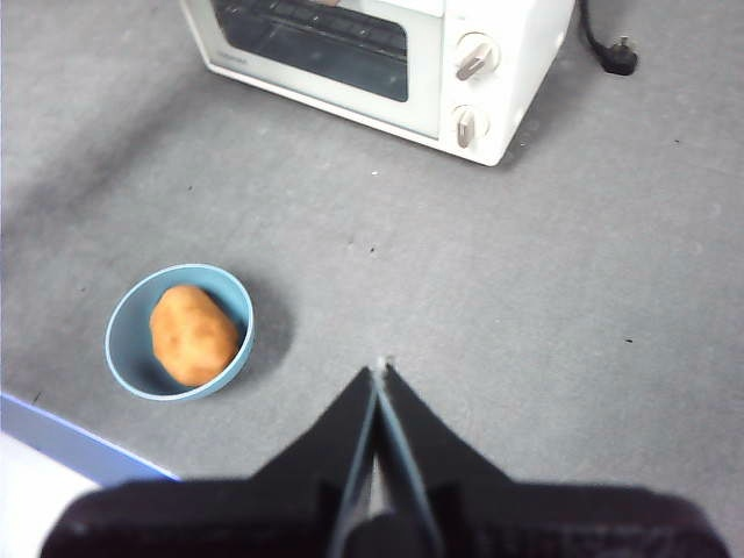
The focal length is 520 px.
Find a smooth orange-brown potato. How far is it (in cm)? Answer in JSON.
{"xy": [194, 337], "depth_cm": 42.5}
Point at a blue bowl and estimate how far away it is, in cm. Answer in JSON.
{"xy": [135, 366], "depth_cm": 44.3}
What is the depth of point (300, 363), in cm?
47.0
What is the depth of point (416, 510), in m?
0.080
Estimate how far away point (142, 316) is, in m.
0.459
